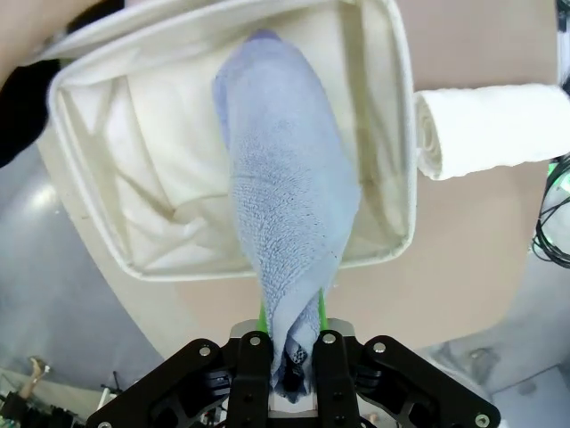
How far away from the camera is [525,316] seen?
75.88 inches

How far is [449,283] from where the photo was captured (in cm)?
46.8

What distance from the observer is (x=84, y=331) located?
2080 millimetres

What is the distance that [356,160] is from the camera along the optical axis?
354 millimetres

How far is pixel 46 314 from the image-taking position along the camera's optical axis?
6.614ft

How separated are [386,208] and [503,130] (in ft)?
0.49

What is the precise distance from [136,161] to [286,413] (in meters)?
0.33

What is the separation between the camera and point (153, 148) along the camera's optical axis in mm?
347

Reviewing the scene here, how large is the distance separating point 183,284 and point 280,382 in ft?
1.31

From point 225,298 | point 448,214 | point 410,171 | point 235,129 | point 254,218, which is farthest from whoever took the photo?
point 225,298

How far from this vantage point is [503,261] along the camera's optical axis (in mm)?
447

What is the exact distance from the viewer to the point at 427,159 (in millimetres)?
312

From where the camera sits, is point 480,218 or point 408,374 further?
point 480,218

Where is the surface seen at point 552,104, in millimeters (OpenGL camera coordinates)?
(294, 123, -247)

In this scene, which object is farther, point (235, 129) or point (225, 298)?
point (225, 298)

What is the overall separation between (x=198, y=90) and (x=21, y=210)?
1.89 metres

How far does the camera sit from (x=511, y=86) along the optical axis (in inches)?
10.73

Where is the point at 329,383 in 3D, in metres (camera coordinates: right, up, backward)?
(0.013, -0.049, -0.086)

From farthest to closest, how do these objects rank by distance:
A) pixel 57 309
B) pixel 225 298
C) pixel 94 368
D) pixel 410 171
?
1. pixel 94 368
2. pixel 57 309
3. pixel 225 298
4. pixel 410 171

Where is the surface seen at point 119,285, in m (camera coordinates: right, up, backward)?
(-0.985, -0.409, -1.747)

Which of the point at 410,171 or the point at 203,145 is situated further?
the point at 203,145

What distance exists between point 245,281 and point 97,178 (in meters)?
0.26

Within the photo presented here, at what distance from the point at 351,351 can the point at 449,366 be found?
2.76 m
